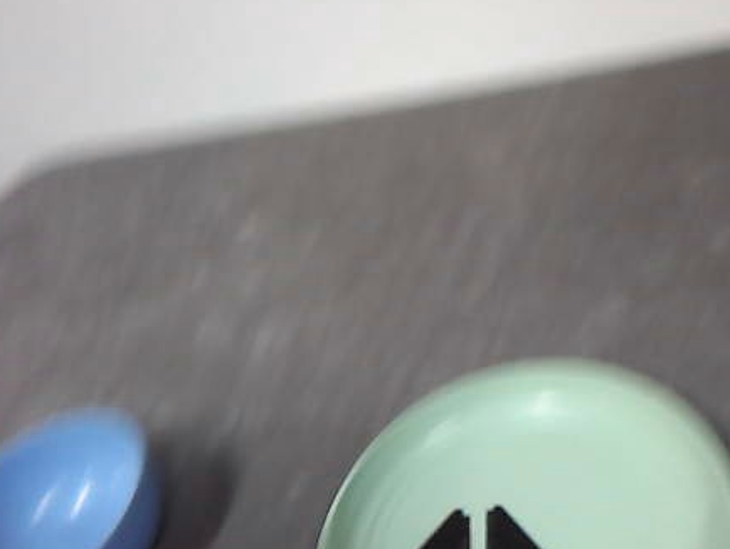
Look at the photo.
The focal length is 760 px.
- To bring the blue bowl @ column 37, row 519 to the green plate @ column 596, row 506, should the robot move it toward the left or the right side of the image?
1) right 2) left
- 1
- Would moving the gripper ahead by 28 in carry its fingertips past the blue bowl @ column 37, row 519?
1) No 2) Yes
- 2
